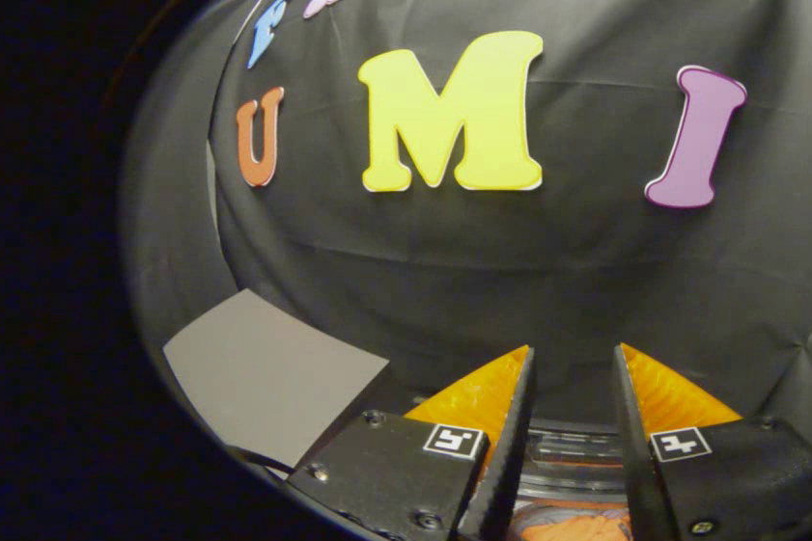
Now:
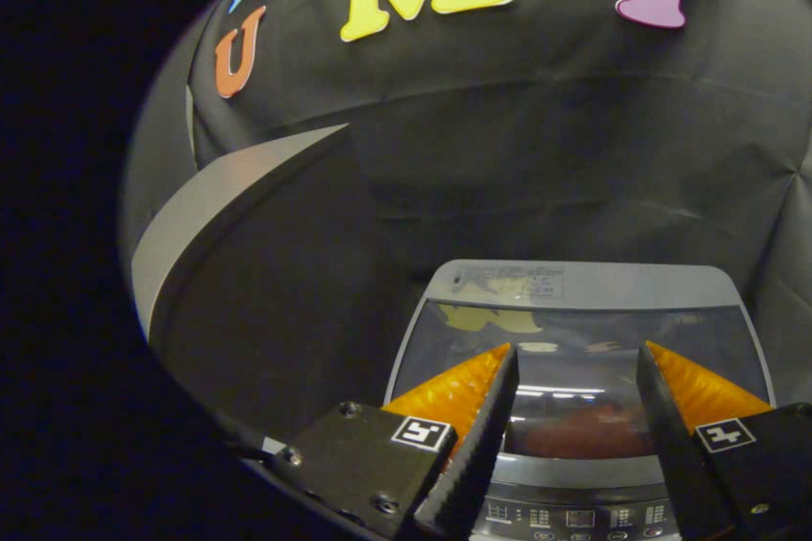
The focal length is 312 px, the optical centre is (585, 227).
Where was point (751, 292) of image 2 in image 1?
hidden
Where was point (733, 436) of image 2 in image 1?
on the gripper
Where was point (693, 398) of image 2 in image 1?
on the gripper
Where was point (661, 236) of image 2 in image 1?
hidden
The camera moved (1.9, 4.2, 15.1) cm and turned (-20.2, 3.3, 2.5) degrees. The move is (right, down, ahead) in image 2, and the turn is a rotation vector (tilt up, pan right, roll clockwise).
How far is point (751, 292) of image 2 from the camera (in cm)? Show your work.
Same point in image 1: hidden, so can't triangulate
Estimated depth ~ 53.8 cm
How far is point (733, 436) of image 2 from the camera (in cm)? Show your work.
Same point in image 1: it moves with the camera, so can't triangulate
Estimated depth ~ 5.7 cm
